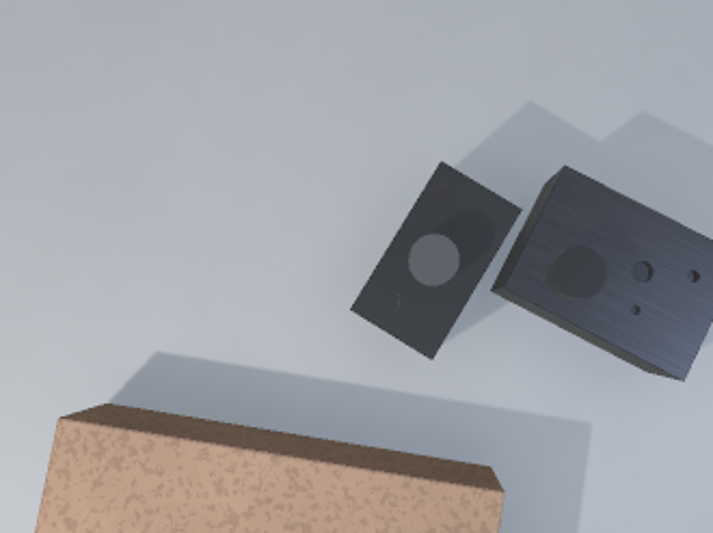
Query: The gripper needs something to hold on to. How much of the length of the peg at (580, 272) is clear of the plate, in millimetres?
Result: 20
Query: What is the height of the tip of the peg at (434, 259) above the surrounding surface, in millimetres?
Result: 22
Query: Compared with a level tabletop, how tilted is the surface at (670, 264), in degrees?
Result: 0
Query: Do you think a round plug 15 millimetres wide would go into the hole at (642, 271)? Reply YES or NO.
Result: NO
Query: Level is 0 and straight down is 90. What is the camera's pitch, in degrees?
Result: 86
